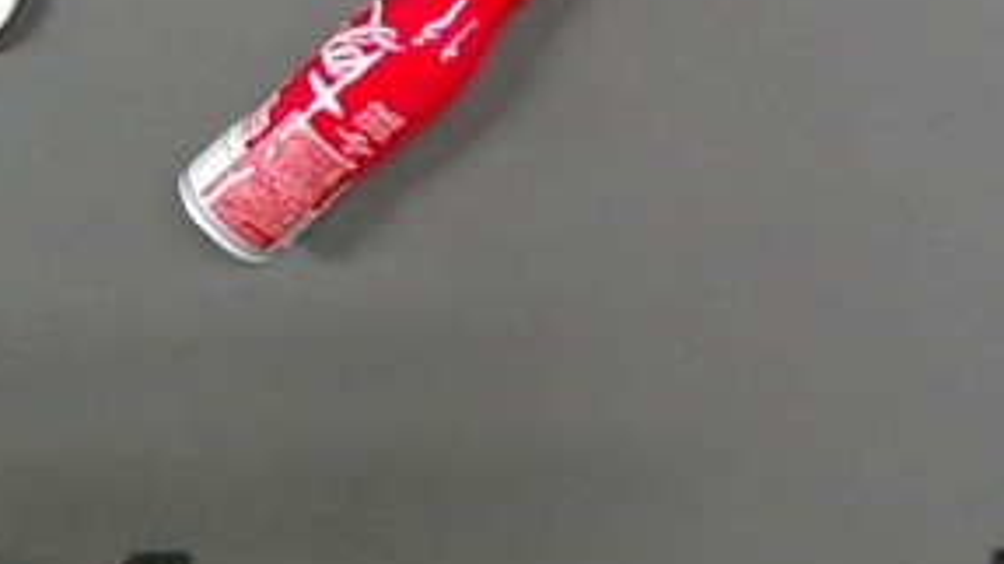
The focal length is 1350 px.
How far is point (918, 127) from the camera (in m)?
0.581
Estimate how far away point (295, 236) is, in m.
0.596
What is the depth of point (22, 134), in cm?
59.9
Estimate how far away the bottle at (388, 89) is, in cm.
54.0
